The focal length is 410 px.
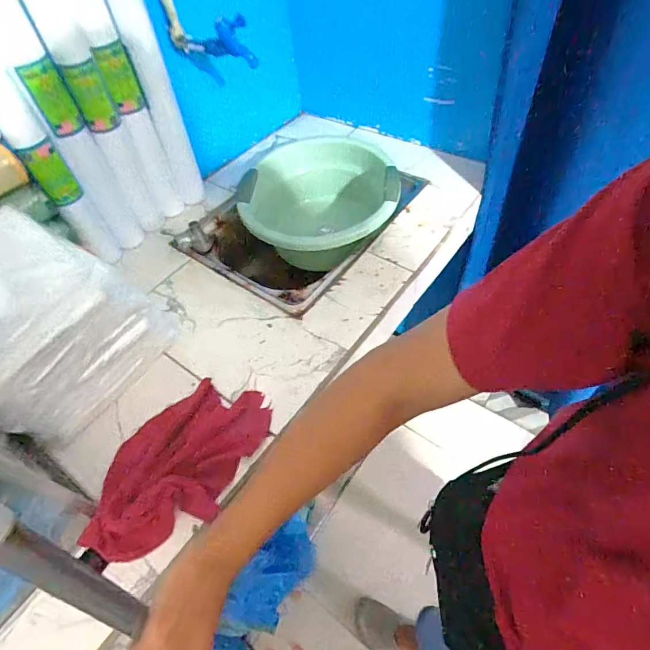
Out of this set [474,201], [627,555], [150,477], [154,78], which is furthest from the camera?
[474,201]

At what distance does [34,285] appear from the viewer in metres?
0.54

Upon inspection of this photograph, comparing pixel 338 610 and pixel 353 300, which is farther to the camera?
pixel 338 610

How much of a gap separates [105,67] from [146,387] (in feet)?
1.74

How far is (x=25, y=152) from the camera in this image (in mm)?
646

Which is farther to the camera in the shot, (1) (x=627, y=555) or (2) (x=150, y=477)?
(2) (x=150, y=477)

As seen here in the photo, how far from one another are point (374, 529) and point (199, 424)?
846 mm

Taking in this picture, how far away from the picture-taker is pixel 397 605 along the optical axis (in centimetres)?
113.2

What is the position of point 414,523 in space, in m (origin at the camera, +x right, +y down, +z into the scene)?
(0.266, 0.590, 1.233)

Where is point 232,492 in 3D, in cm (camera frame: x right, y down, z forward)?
(-12.4, 22.3, 55.3)

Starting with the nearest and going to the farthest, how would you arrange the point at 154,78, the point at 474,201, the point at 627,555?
1. the point at 627,555
2. the point at 154,78
3. the point at 474,201

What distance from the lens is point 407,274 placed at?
0.78 m

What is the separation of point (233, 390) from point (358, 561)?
2.679 ft

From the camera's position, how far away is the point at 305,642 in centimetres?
106.7

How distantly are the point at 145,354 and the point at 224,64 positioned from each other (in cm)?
66.7

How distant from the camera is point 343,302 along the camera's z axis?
738 mm

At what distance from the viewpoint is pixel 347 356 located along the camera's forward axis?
0.67 m

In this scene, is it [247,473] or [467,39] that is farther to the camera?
[467,39]

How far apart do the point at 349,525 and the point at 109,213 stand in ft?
3.40

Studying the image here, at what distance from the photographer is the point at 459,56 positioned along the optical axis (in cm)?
73.6

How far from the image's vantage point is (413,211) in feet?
2.83

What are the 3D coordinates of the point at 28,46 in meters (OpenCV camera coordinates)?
(-0.429, -0.402, 0.598)

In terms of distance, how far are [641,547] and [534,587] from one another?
135 millimetres
